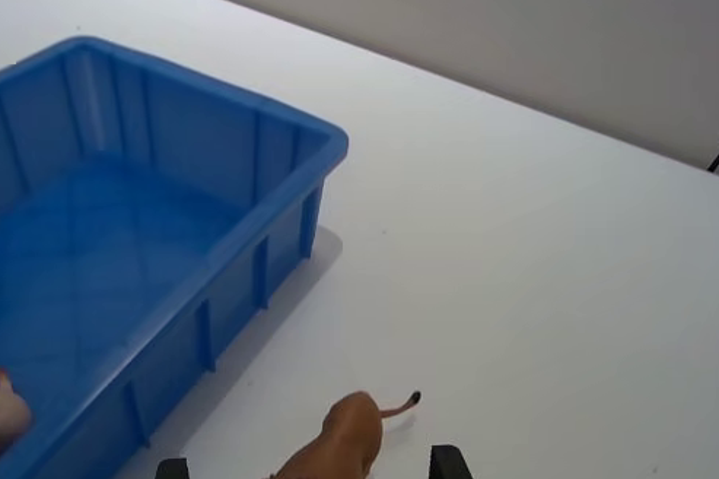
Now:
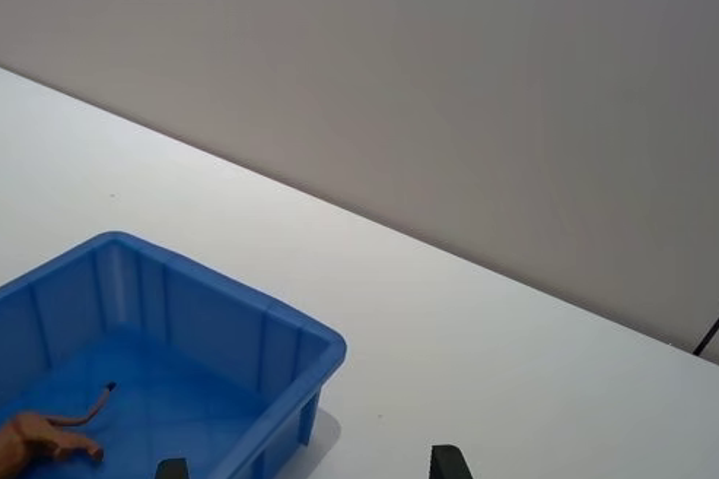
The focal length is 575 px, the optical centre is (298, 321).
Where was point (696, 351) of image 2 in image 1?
[710, 168]
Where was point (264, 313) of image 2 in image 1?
[257, 110]
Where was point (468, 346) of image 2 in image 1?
[472, 166]
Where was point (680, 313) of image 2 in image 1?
[693, 127]
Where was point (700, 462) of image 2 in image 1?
[709, 268]
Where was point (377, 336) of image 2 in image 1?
[375, 158]
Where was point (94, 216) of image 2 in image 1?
hidden
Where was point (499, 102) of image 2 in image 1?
out of view
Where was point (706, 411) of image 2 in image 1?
[716, 222]
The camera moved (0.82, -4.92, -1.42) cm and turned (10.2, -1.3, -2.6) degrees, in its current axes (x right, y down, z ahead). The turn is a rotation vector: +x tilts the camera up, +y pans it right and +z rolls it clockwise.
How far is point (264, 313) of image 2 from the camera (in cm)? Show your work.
Same point in image 1: (257, 110)
Lens distortion: small
Corrected for the turn = (257, 110) rotated by (-10.2, 1.3, 2.6) degrees = (279, 219)
Parallax in y = 219 − 313 = -94 px
Pixels from centre = 219 − 321 = -102 px
Depth = (focal length × move down − pixels from centre × move ahead) ÷ parallax = (575 × (-4.92) − (-102) × (-1.42)) ÷ (-94) = (-2829 − 144.84) ÷ (-94) = -2973.84 ÷ (-94) = 31.6 cm
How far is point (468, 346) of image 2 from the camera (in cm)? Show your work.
Same point in image 1: (472, 166)
Lens distortion: small
Corrected for the turn = (472, 166) rotated by (-10.2, 1.3, 2.6) degrees = (485, 279)
Parallax in y = 279 − 346 = -67 px
Pixels from centre = 279 − 321 = -42 px
Depth = (focal length × move down − pixels from centre × move ahead) ÷ parallax = (575 × (-4.92) − (-42) × (-1.42)) ÷ (-67) = (-2829 − 59.64) ÷ (-67) = -2888.64 ÷ (-67) = 43.1 cm
